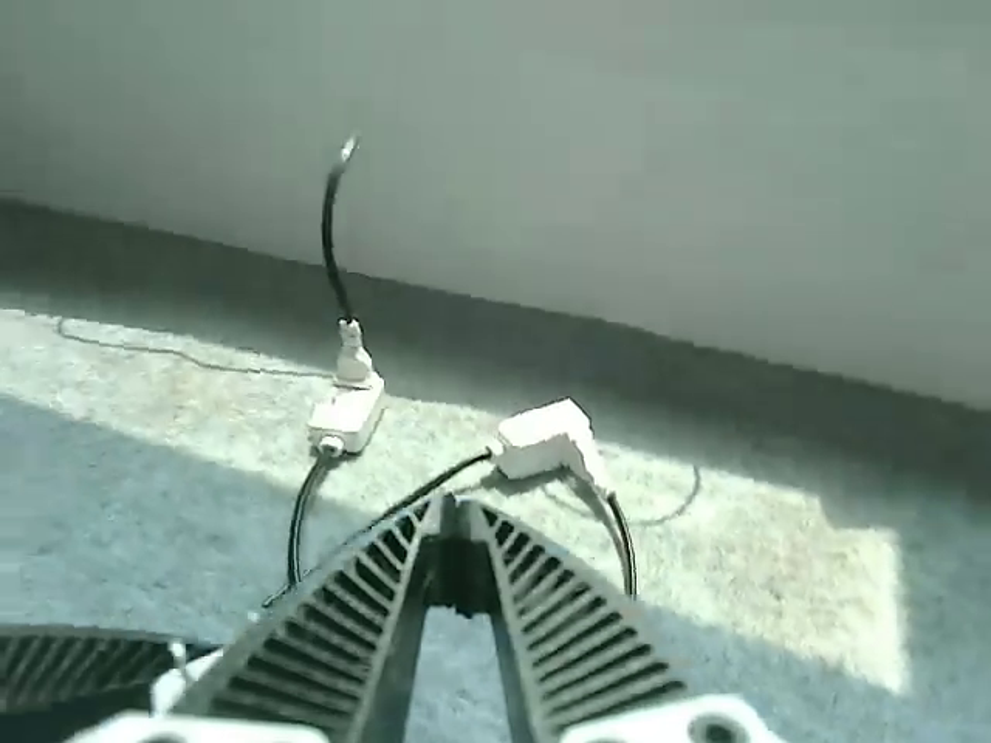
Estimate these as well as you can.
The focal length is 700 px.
measured depth of the white outlet socket: 14 inches.
